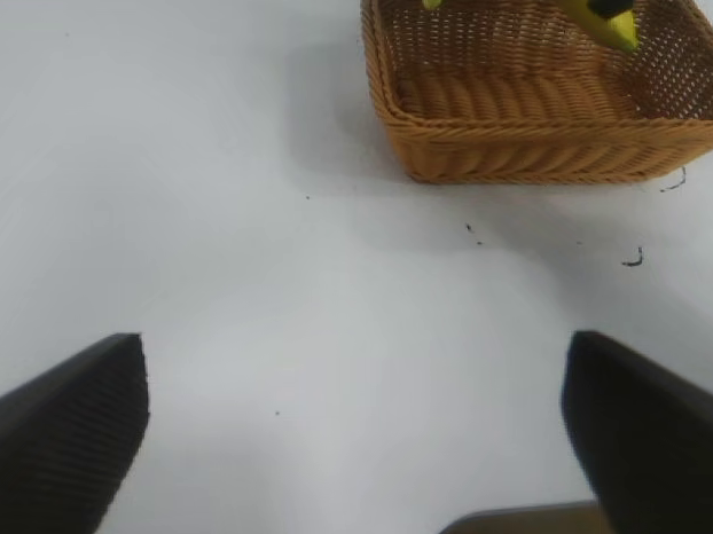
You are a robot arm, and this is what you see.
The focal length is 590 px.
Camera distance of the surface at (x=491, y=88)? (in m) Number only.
0.480
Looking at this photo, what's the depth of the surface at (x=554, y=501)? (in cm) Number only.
30.5
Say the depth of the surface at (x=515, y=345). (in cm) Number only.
35.8
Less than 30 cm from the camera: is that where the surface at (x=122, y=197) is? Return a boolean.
false
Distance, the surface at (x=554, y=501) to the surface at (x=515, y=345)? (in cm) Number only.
8.9
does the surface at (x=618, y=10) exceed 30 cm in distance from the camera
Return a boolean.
true
